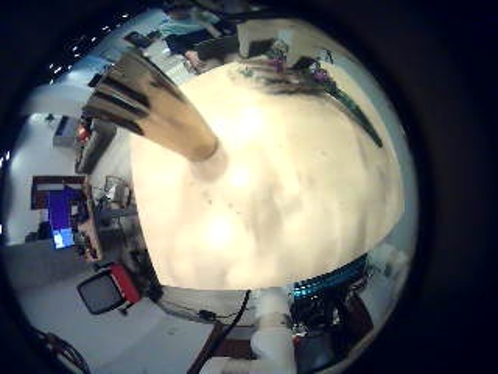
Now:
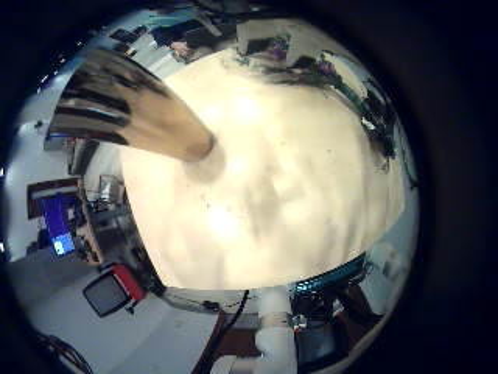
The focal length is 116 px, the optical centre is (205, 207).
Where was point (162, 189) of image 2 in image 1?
[168, 187]
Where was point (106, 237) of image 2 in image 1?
[107, 238]
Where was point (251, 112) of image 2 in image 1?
[253, 120]
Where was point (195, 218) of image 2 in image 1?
[197, 216]
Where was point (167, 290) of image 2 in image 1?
[163, 296]
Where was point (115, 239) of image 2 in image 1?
[116, 240]
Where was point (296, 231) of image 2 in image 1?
[295, 231]
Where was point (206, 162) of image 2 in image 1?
[209, 163]
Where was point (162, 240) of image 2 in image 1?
[163, 237]
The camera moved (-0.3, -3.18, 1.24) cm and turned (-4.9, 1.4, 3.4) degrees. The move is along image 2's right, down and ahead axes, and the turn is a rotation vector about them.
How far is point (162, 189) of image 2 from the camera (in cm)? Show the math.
Same point in image 1: (168, 187)
Lens distortion: small
Without the rotation = (168, 187) rotated by (4.9, -1.4, -3.4) degrees = (163, 179)
Disparity in y = 179 − 189 = -10 px
Pixels from centre = 179 − 207 = -28 px
Depth = (focal length × move down − pixels from centre × move ahead) / disparity = (116 × (-3.18) − (-28) × 1.24) / (-10) = (-368.88 − (-34.72)) / (-10) = -334.16 / (-10) = 33.4 cm
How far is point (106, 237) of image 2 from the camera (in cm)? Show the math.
Same point in image 1: (107, 238)
Lens distortion: too large to triangulate
Estimated depth ≈ 150.7 cm
